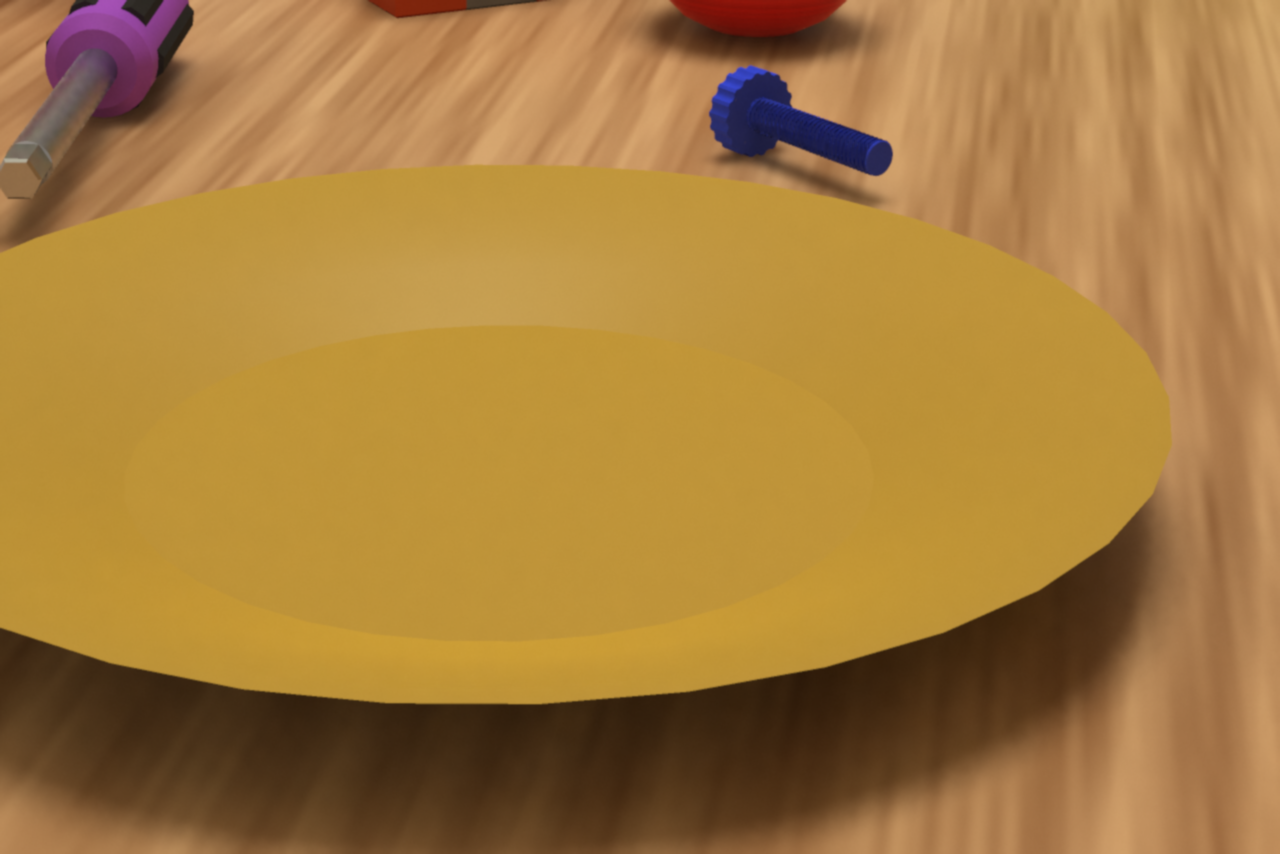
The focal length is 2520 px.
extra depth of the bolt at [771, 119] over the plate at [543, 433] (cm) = 13.6
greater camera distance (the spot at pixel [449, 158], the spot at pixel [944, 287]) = spot at pixel [449, 158]
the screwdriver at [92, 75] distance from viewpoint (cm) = 55.0
